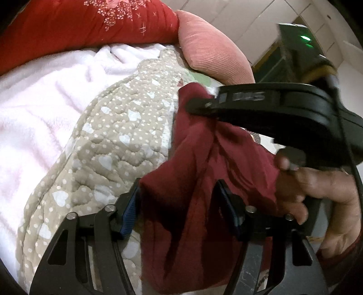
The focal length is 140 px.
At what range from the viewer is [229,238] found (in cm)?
10.0

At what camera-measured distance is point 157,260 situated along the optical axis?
7.5 centimetres

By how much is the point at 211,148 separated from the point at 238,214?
8.9cm

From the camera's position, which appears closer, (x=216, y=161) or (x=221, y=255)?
(x=221, y=255)

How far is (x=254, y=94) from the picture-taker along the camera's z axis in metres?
0.068

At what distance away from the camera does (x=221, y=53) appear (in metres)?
0.326

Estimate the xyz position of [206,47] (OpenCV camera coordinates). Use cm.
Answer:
(7.6, -28.4, 31.2)

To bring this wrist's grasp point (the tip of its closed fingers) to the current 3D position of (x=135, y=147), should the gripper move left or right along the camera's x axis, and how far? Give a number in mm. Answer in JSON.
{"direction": "left", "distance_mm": 42}

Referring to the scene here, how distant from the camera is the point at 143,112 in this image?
0.541ft

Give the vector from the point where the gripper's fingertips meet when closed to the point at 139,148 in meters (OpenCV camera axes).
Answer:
(-0.040, -0.035, 0.004)

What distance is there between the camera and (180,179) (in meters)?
0.110

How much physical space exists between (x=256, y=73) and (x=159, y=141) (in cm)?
324.9

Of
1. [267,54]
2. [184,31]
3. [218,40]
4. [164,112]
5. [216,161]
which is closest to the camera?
[216,161]

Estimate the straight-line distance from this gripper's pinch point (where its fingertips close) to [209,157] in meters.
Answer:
0.042

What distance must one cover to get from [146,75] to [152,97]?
0.057 m

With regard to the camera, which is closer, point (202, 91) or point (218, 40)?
point (202, 91)

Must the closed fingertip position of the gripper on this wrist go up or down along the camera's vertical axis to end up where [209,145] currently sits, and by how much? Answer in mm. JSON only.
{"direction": "up", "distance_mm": 38}

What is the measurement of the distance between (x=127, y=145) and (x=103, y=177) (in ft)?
0.132

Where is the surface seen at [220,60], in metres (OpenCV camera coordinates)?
(0.116, -0.249, 0.328)

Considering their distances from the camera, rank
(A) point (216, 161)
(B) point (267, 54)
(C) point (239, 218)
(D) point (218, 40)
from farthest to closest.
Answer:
(B) point (267, 54) → (D) point (218, 40) → (A) point (216, 161) → (C) point (239, 218)

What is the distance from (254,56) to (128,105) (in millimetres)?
2158

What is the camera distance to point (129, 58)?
230 mm

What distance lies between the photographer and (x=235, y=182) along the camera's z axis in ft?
0.491

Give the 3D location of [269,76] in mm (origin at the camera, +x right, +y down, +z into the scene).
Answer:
(2011, -1615, 2354)

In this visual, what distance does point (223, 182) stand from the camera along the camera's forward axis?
10.8 centimetres

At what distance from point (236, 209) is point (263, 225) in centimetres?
2.1

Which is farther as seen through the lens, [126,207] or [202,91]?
[202,91]
